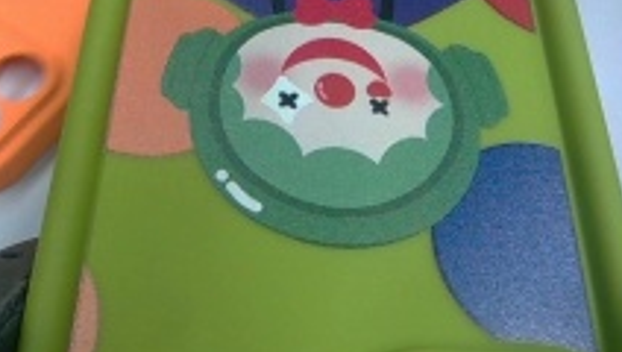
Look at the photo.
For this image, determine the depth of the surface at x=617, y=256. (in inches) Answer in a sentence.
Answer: The photo places the surface at x=617, y=256 at a depth of 2.9 in.
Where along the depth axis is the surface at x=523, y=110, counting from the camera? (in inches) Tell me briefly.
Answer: The surface at x=523, y=110 sits 3.3 in from the camera.
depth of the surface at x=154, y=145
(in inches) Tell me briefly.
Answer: The surface at x=154, y=145 sits 3.0 in from the camera.
